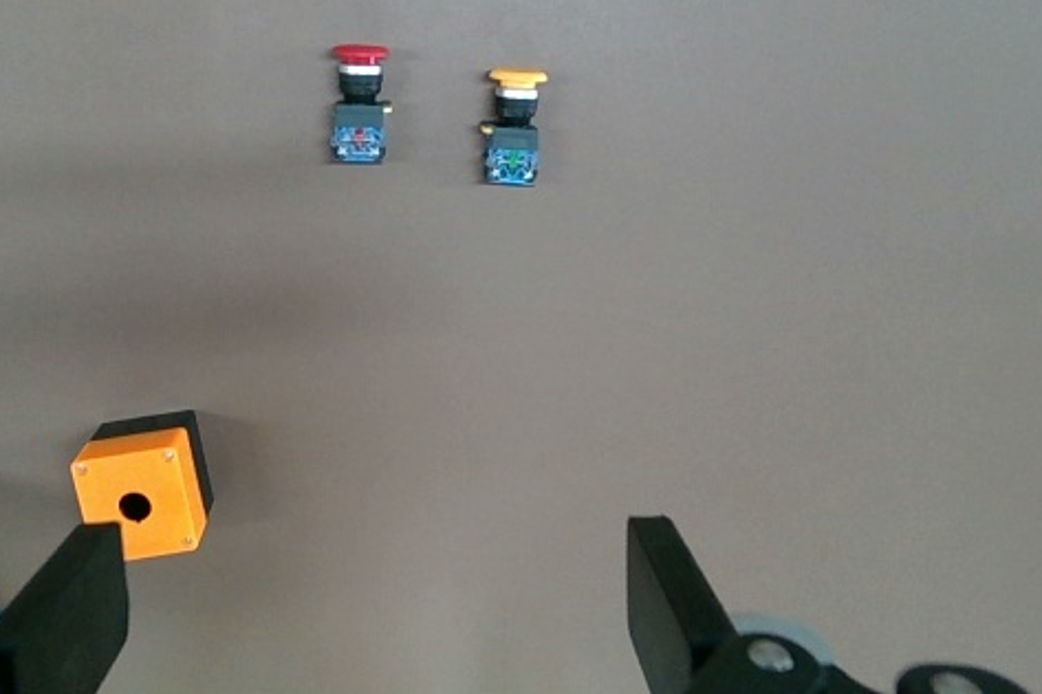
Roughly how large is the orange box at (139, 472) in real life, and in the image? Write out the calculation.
Physical size ≈ 9.7 cm
Opposite edges: (130, 419), (154, 555)
Size in the image = √((154 - 130)² + (555 - 419)²) = 138 px
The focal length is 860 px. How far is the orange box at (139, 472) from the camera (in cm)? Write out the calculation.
Depth = focal length × physical size / size in the image = 860 × 9.7 / 138 = 60.4 cm
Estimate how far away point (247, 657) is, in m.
0.67
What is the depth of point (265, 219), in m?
0.60
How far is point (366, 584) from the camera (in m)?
0.66
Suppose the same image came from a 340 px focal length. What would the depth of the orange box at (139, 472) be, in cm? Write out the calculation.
Depth = focal length × physical size / size in the image = 340 × 9.7 / 138 = 23.9 cm
